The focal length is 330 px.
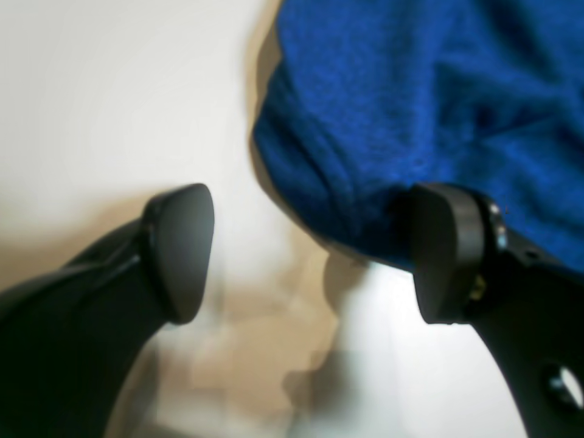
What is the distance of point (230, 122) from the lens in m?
0.125

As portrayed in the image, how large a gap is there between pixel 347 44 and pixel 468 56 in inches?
1.97

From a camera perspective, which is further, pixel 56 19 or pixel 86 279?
pixel 56 19

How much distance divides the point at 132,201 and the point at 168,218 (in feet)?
0.147

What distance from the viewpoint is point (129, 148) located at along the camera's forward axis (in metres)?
0.120

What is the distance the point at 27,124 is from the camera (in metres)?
0.117

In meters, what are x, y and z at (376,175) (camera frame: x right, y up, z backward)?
(0.028, 0.014, -0.109)

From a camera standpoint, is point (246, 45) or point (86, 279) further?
point (246, 45)

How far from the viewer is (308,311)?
0.124m

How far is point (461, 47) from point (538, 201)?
70 millimetres

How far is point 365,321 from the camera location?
0.126 meters

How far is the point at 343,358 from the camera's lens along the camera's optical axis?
0.406ft

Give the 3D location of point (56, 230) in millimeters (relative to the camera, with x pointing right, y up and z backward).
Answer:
(-78, -4, -116)

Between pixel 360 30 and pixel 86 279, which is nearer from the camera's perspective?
pixel 86 279

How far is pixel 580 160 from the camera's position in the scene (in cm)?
12.9

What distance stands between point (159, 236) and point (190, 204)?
0.017 m

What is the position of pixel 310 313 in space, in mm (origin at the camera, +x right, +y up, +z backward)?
(7, -36, -124)

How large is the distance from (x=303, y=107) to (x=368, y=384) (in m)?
0.105

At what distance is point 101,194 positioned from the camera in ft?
0.387

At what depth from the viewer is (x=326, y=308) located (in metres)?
0.125

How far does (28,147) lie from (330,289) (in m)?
0.115
